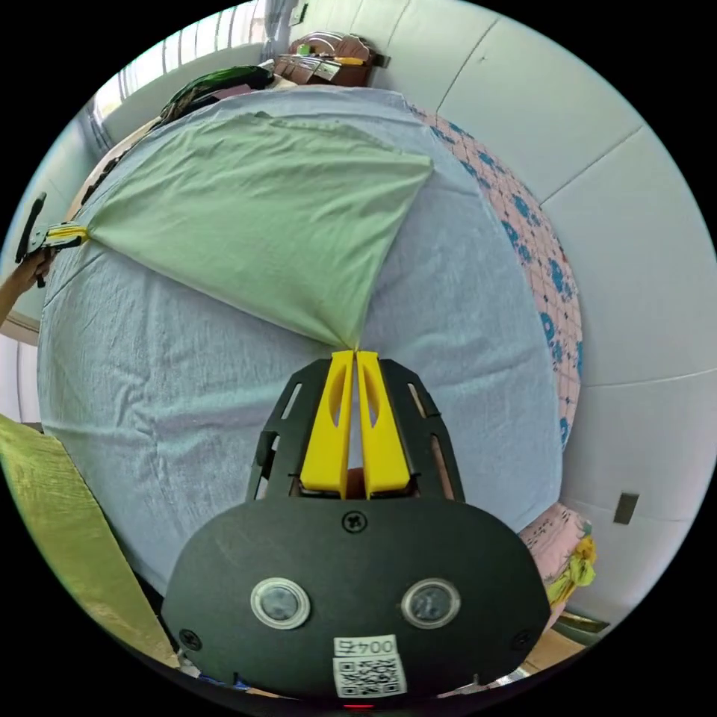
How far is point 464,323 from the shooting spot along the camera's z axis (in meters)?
0.219

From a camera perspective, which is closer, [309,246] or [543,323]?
[309,246]

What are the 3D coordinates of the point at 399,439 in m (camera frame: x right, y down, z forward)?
(0.014, 0.028, 0.072)

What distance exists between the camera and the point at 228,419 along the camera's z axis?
0.534 ft

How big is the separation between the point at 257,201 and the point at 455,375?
0.990 feet

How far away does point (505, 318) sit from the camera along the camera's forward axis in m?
0.234

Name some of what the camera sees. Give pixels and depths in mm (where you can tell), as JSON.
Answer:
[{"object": "pink patterned cover", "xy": [553, 276]}, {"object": "shirt", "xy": [253, 210], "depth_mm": 179}]

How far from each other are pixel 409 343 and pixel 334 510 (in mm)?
175

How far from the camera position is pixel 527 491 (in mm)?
215

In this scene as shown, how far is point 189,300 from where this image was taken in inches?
6.55

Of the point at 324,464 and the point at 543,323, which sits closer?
the point at 324,464

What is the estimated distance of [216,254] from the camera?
0.547 feet

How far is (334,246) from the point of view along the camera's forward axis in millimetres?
191

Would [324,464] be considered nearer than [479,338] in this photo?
Yes

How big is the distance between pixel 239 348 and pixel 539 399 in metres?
0.387

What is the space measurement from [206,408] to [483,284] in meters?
0.347

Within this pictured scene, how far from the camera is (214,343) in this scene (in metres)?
0.168

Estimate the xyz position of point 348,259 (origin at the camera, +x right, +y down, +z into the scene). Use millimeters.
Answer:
(-11, -105, 193)
